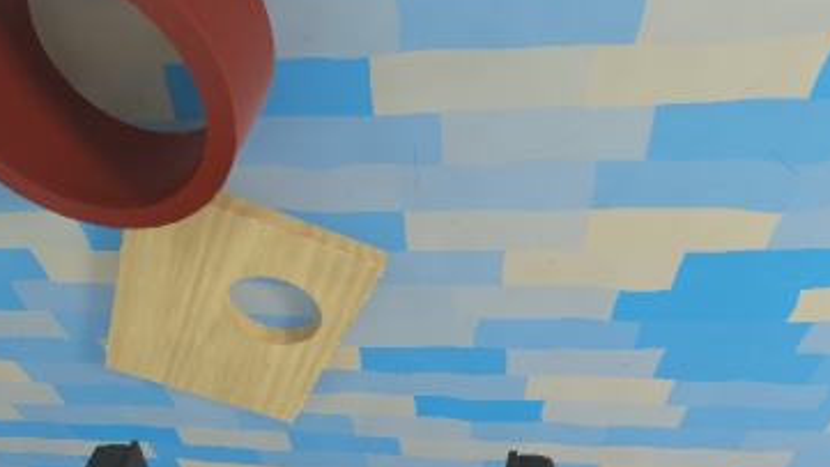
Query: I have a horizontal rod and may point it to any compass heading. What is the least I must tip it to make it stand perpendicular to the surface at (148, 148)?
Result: 0°
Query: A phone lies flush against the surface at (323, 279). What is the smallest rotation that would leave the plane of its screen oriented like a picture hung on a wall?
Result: 90°
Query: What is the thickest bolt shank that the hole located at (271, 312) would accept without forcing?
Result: 4.8 cm
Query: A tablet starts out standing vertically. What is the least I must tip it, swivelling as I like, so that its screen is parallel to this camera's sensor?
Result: 49°
